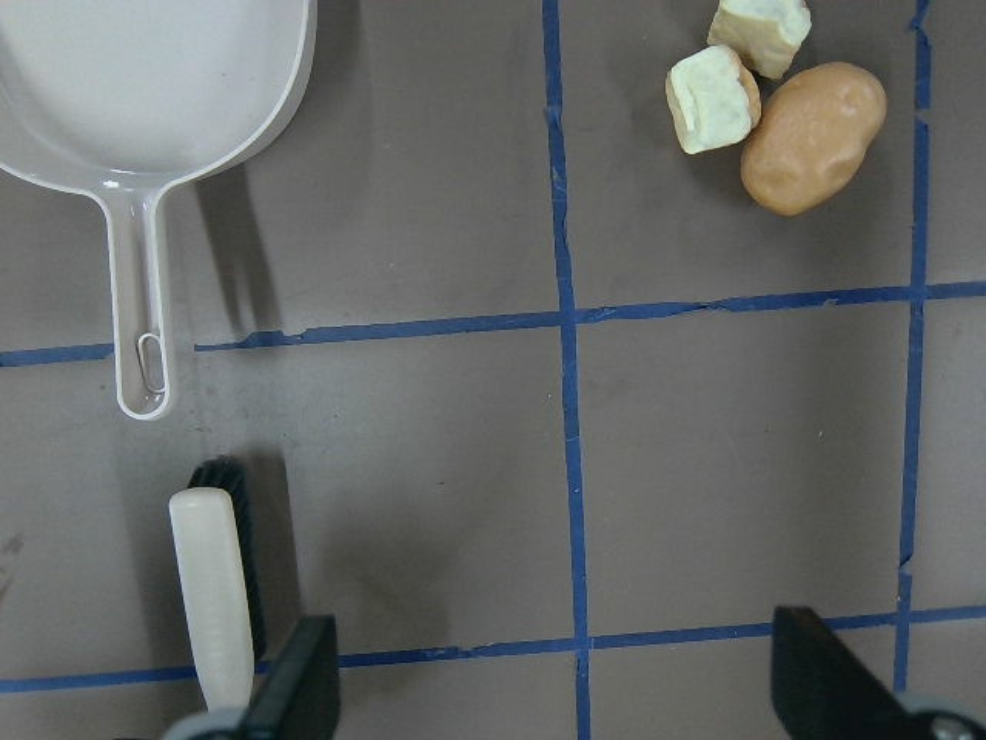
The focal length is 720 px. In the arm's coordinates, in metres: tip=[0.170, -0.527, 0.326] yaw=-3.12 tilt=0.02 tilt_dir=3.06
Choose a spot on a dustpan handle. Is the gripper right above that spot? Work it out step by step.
Dustpan handle: at (139, 265)
Spot straight below the gripper: (505, 400)
Gap right in the picture ≈ -0.208 m
Gap up in the picture ≈ 0.094 m
Picture right, in the arm's axes = (cos(yaw), sin(yaw)) = (cos(-3.12), sin(-3.12)) = (-1.000, -0.022)
Picture up, in the arm's axes = (-sin(yaw), cos(yaw)) = (0.022, -1.000)
Move = gap right × picture right + gap up × picture up = -0.208 × (-1.000, -0.022) + 0.094 × (0.022, -1.000) = (0.210, -0.089) m
New position = tip + move = (0.170, -0.527) + (0.210, -0.089) = (0.380, -0.616) m
Distance to move = √(0.210² + (-0.089)²) = 0.228 m
Lined up (within 0.02 m)? 0.228 ≥ 0.02, so no
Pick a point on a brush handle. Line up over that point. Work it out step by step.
Brush handle: at (204, 523)
Spot straight below the gripper: (505, 400)
Gap right in the picture ≈ -0.189 m
Gap up in the picture ≈ -0.064 m
Picture right, in the arm's axes = (cos(yaw), sin(yaw)) = (cos(-3.12), sin(-3.12)) = (-1.000, -0.022)
Picture up, in the arm's axes = (-sin(yaw), cos(yaw)) = (0.022, -1.000)
Move = gap right × picture right + gap up × picture up = -0.189 × (-1.000, -0.022) + (-0.064) × (0.022, -1.000) = (0.188, 0.068) m
New position = tip + move = (0.170, -0.527) + (0.188, 0.068) = (0.358, -0.459) m
Distance to move = √(0.188² + 0.068²) = 0.200 m
Lined up already (within 0.02 m)? 0.200 ≥ 0.02, so no
